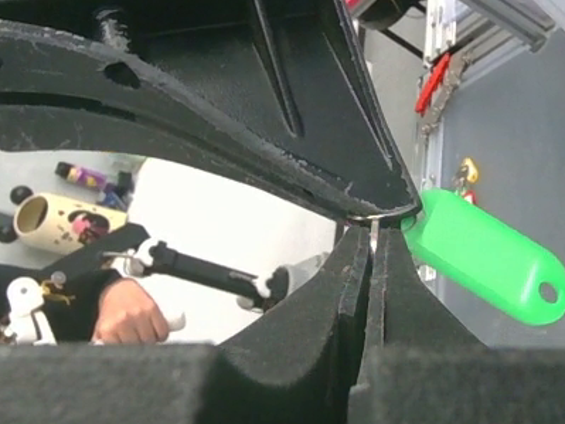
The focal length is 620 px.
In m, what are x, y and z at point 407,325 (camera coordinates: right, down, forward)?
(0.017, 0.016, 0.084)

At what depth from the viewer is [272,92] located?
170mm

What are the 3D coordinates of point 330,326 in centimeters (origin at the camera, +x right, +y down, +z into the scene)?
(0.7, 1.5, 8.5)

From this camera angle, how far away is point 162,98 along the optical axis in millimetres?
164

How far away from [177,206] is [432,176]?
5.605 feet

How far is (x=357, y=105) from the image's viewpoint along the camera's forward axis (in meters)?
0.169

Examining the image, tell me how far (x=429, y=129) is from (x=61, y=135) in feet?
2.903

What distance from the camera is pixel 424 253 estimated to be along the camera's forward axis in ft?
0.513

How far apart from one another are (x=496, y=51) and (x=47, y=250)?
1.952 m

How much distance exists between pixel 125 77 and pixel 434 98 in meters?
0.927

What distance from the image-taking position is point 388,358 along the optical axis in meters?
0.034

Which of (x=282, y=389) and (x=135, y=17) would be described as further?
(x=135, y=17)

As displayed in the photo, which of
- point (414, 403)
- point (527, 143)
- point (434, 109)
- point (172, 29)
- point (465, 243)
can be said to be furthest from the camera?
point (434, 109)

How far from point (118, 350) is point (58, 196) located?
2.551m

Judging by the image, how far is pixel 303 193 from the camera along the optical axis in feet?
0.541

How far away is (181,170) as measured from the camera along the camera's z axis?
2608mm

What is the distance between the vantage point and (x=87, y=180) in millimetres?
2641

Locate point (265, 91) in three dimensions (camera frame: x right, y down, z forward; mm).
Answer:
(-4, -33, 171)

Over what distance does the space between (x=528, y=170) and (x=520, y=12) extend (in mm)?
235

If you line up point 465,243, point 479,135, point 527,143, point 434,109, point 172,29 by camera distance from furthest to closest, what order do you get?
1. point 434,109
2. point 479,135
3. point 527,143
4. point 172,29
5. point 465,243

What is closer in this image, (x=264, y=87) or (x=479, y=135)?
(x=264, y=87)

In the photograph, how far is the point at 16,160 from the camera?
259.1 cm

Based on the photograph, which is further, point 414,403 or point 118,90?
point 118,90
